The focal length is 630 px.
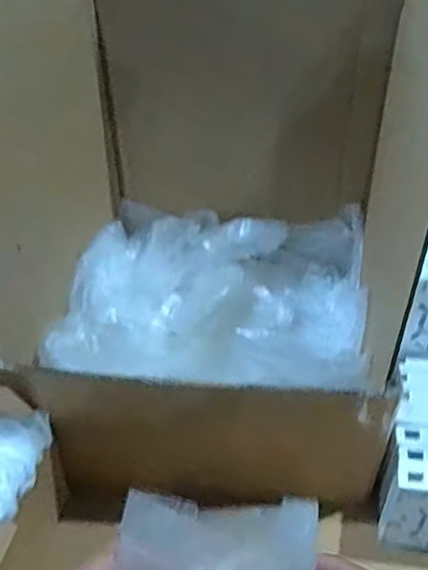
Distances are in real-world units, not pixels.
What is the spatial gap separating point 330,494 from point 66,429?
0.746 ft

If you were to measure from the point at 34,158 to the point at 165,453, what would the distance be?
253mm

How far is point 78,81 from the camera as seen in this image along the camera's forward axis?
547 mm

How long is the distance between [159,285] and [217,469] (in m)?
0.212

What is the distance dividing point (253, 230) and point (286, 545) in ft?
1.382

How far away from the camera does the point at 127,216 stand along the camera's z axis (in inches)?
27.70

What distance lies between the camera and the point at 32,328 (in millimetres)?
521

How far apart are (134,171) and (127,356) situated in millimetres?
233

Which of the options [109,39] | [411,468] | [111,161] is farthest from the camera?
[111,161]

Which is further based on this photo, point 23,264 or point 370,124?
point 370,124

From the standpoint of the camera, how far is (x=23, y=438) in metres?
0.477

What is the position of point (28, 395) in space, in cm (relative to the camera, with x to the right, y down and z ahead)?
(-13.5, 8.3, 48.2)

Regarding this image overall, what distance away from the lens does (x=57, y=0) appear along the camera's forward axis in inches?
19.34

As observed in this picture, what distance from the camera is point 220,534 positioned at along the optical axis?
29.0 centimetres

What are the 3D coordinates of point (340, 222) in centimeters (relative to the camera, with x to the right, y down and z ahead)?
(14.4, -7.0, 69.6)

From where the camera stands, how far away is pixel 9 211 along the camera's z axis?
1.533 feet

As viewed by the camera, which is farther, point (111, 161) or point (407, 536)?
point (111, 161)

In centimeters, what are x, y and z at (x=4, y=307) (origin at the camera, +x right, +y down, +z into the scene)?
(-14.9, 1.8, 47.6)

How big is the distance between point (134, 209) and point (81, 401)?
27.3cm

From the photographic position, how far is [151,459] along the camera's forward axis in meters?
0.524

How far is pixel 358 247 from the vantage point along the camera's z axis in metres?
0.697

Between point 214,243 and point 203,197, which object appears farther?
point 203,197

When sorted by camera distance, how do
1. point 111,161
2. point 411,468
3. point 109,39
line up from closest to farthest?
point 411,468, point 109,39, point 111,161
